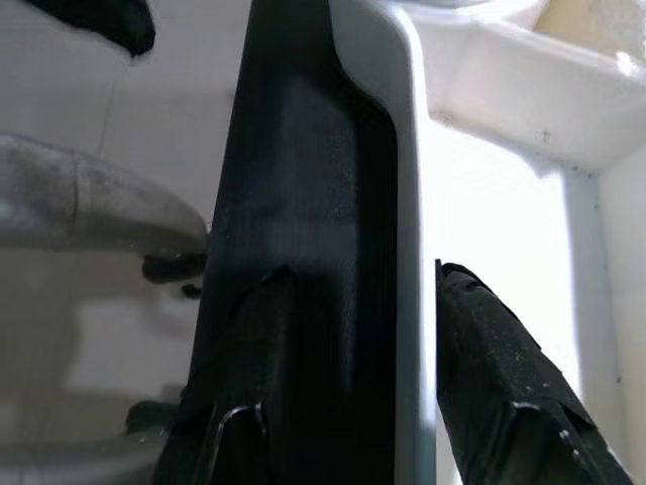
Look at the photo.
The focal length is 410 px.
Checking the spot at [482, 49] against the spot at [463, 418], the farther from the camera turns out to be the spot at [482, 49].
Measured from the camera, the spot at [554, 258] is 158 millimetres away.
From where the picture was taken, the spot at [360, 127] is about 139 millimetres away.
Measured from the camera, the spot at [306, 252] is 123 millimetres away.
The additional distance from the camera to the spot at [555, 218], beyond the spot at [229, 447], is 102 millimetres.
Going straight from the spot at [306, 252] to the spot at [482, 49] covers 92 millimetres.
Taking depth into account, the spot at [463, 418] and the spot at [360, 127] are 98 millimetres apart.
